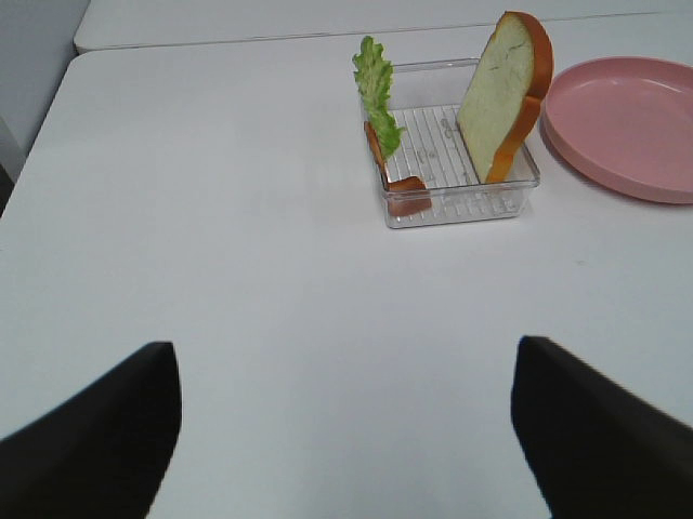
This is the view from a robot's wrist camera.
* **the spot at [351, 462] observed depth:** 34.4 centimetres
* **depth of the spot at [357, 301]:** 42.5 centimetres
* **est. distance the spot at [533, 136] to the spot at [357, 301]:** 27.5 centimetres
* **greater camera distance (the spot at [126, 75], the spot at [589, 316]):** The spot at [126, 75]
* **deeper of the spot at [533, 136] and the spot at [56, 359]:** The spot at [533, 136]
* **spatial distance the spot at [126, 75] to the spot at [353, 136]:** 29.2 centimetres
* **estimated depth of the spot at [353, 136]:** 55.8 centimetres
